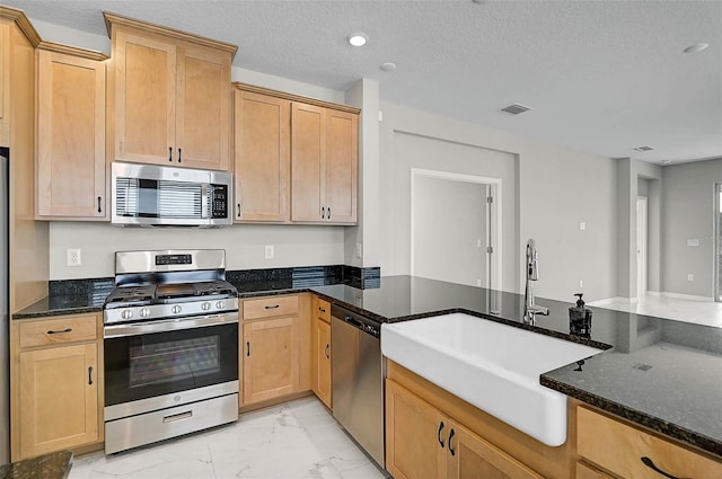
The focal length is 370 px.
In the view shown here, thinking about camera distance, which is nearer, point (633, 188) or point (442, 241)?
point (442, 241)

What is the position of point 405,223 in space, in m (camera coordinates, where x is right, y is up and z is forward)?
(0.50, 0.18, 4.10)

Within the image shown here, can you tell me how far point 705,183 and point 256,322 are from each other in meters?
8.58

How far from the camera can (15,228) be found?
194cm

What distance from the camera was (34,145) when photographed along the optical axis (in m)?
2.19

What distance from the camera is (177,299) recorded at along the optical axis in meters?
2.29

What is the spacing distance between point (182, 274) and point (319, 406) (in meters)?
1.48

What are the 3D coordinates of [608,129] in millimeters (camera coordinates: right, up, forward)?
(3260, 1456, 4820)

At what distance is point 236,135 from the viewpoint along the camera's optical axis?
111 inches

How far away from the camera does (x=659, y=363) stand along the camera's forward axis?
119cm

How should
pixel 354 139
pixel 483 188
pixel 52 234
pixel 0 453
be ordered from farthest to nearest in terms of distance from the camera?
pixel 483 188 → pixel 354 139 → pixel 52 234 → pixel 0 453

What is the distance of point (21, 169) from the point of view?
6.66 feet

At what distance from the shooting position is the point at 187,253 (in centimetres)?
288

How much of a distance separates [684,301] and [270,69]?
8408 millimetres

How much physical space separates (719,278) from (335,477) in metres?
8.45

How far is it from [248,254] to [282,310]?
2.42 ft

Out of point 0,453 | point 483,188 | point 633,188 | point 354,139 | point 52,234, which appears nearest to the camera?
point 0,453

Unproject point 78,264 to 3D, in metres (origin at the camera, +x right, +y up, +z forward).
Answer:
(-1.97, -0.17, 2.55)

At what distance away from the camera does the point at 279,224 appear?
3250 millimetres

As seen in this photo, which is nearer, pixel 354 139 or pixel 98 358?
pixel 98 358

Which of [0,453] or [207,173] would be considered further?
[207,173]

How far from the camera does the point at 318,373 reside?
274 cm

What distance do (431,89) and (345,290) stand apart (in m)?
2.15
